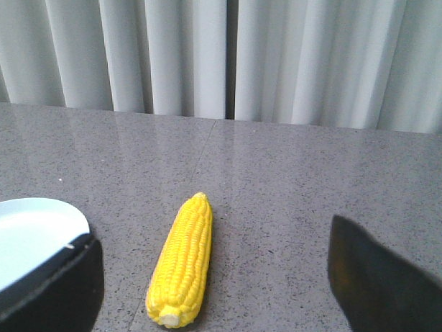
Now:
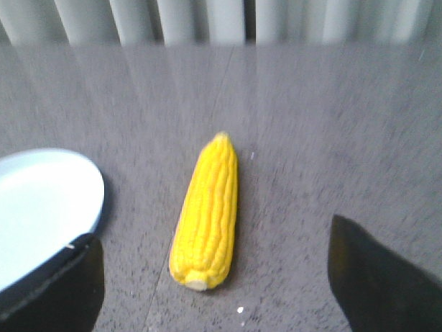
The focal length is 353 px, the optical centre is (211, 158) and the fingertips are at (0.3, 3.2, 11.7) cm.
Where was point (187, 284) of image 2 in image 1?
[161, 319]
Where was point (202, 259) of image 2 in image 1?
[176, 294]
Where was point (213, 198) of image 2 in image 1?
[189, 243]
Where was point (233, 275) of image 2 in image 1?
[203, 318]
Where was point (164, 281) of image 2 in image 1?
[138, 321]
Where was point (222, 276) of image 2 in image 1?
[193, 313]
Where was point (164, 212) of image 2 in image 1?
[143, 260]
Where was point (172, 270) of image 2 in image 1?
[148, 305]
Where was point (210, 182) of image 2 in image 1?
[188, 230]
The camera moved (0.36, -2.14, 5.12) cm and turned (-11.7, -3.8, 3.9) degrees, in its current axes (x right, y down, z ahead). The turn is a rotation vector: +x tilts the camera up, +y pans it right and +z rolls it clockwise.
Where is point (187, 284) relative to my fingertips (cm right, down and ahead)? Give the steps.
Match in image 1: (161, 319)
Lens distortion: small
Corrected for the turn = (161, 319) rotated by (11.7, 3.8, -3.9) degrees = (195, 240)
Parallax in y = 240 − 284 = -44 px
Pixels from centre = 240 − 158 = 82 px
Depth = (focal length × move down − pixels from centre × move ahead) / parallax = (353 × (-2.14) − 82 × 5.12) / (-44) = (-755.42 − 419.84) / (-44) = -1175.26 / (-44) = 26.7 cm
Right of the camera ≈ -1.8 cm
Down from the camera ≈ 9.4 cm
From the fingertips = (right, down, depth) − fingertips = (-1.8, 9.4, 26.7) − (0.3, 3.2, 11.7) = (-2.1, 6.2, 15.0) cm
Would closing now pinch that exact spot? no
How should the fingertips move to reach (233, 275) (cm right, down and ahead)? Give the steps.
Match in image 1: (203, 318)
Lens distortion: small
Corrected for the turn = (203, 318) rotated by (11.7, 3.8, -3.9) degrees = (234, 237)
Parallax in y = 237 − 275 = -38 px
Pixels from centre = 237 − 158 = 79 px
Depth = (focal length × move down − pixels from centre × move ahead) / parallax = (353 × (-2.14) − 79 × 5.12) / (-38) = (-755.42 − 404.48) / (-38) = -1159.9 / (-38) = 30.5 cm
Right of the camera = (x − centre x) × depth / focal length = (233 − 211) × 30.5 / 353 = 1.9 cm
Down from the camera = (y − centre y) × depth / focal length = (275 − 158) × 30.5 / 353 = 10.1 cm
From the fingertips = (right, down, depth) − fingertips = (1.9, 10.1, 30.5) − (0.3, 3.2, 11.7) = (1.6, 6.9, 18.8) cm
Would closing now pinch that exact spot? no
